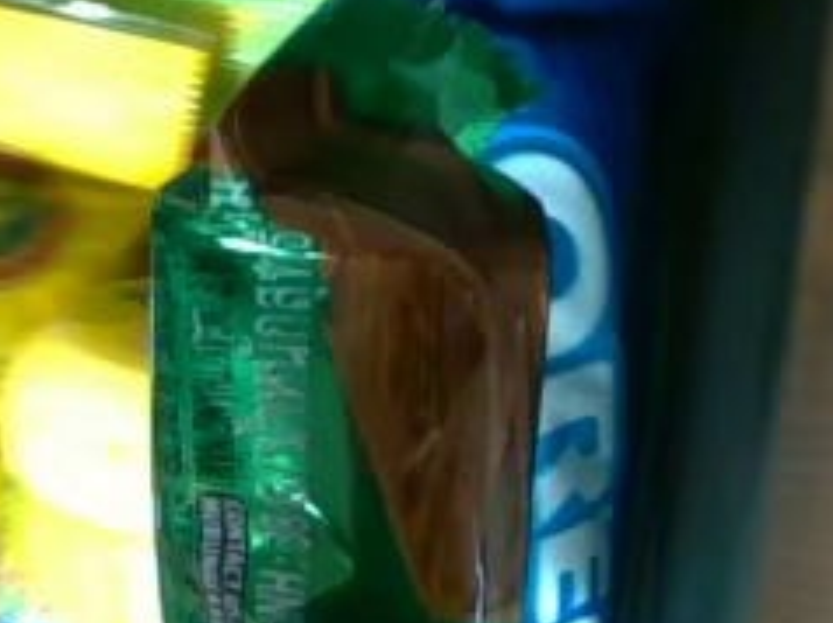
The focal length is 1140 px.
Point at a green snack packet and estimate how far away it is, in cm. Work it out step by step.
Position in the image: (334, 516)
Edges: (155, 493), (530, 493)
Span in pixels = 530 - 155 = 375 px
Real span ≈ 2.2 cm
Distance from the camera = focal length · real span / span in pixels = 1140 · 2.2 / 375 = 6.7 cm
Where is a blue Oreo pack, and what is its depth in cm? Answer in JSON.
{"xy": [589, 411], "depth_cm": 16.3}
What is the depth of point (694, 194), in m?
0.16
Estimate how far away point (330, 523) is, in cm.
6.4
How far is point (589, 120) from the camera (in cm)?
15.6
